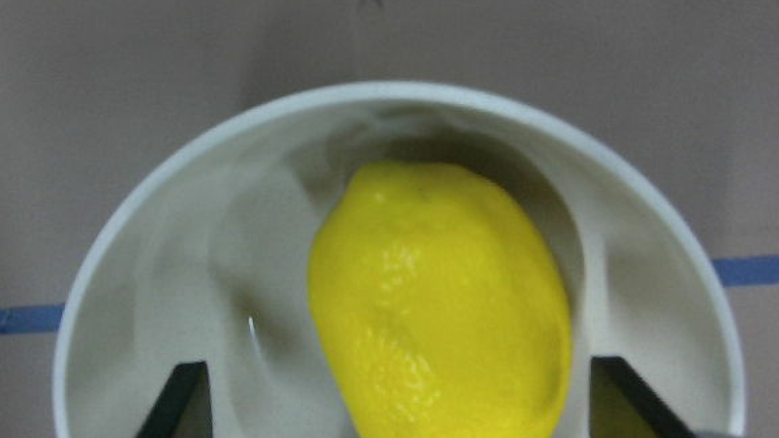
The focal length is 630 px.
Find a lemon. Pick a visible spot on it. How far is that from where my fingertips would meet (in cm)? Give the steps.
Where the fingertips would meet: pixel (395, 373), depth ≈ 16.0 cm
Lemon: pixel (441, 317), depth ≈ 15.1 cm
Ahead = object depth - fingertip depth = 15.1 - 16.0 = -0.9 cm
Right of the fingertips ≈ 1.0 cm
Down from the fingertips ≈ -1.7 cm
Distance = √(ahead² + right² + down²) = √((-0.9)² + 1.0² + (-1.7)²) = 2.2 cm
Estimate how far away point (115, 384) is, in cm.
15.7
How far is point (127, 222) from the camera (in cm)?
13.4
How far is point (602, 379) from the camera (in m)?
0.137
